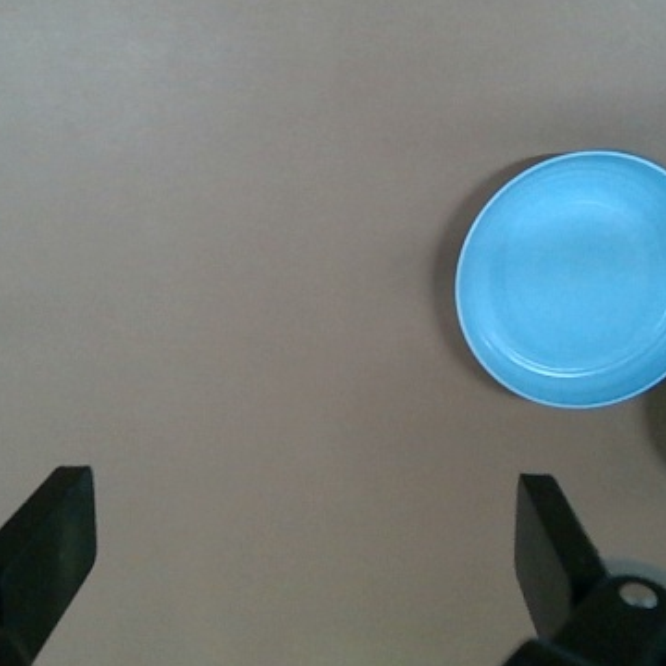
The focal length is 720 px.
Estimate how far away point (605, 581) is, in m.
0.110
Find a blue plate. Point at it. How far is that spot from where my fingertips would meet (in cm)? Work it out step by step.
Where the fingertips would meet: at (306, 508), depth ≈ 16.4 cm
Blue plate: at (591, 261), depth ≈ 54.5 cm
Ahead = object depth - fingertip depth = 54.5 - 16.4 = 38.1 cm
Right of the fingertips ≈ 19.2 cm
Down from the fingertips ≈ -4.4 cm
Total distance = √(ahead² + right² + down²) = √(38.1² + 19.2² + (-4.4)²) = 42.9 cm
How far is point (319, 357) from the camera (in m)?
0.563
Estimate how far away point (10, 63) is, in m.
0.511
